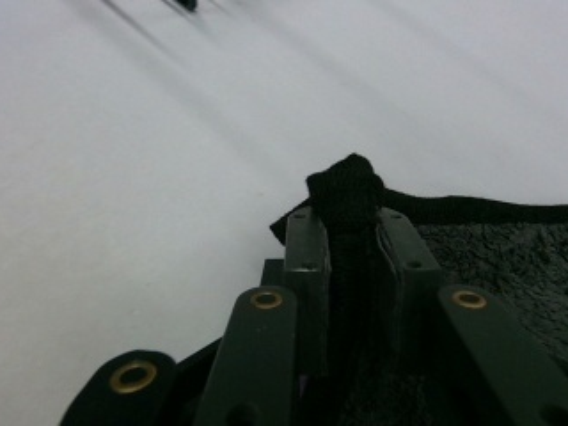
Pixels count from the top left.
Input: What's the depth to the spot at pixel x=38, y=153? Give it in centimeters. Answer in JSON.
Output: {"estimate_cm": 15.5}
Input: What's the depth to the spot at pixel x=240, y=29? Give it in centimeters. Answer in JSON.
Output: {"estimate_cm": 19.5}
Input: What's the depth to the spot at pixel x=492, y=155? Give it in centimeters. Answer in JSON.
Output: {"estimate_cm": 16.9}
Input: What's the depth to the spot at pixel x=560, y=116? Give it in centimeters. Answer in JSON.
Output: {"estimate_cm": 18.3}
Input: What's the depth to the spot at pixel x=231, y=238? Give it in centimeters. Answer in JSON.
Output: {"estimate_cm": 14.3}
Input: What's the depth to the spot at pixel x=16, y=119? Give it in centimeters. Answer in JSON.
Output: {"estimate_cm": 16.1}
